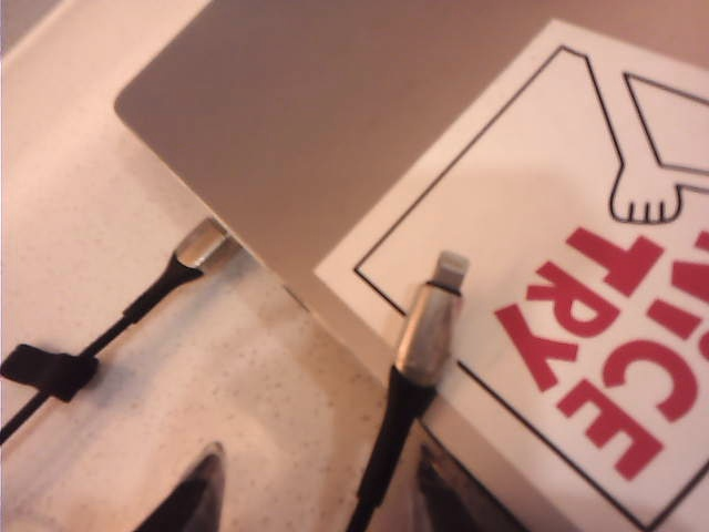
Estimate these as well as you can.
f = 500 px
Comparing how far the point at column 657, row 180 and the point at column 358, row 28 are from the camera, the farther is the point at column 358, row 28.
Comparing how far the point at column 49, row 388 and the point at column 598, row 462 are from the camera, the farther is the point at column 49, row 388.
Comparing how far the point at column 150, row 339 and the point at column 632, row 110 are from the camera, the farther is the point at column 150, row 339.
Seen from the camera, the point at column 102, row 102 lies at a depth of 23.9 centimetres.
Taking depth into account, the point at column 150, row 339 and the point at column 102, row 102 are 13.8 centimetres apart.
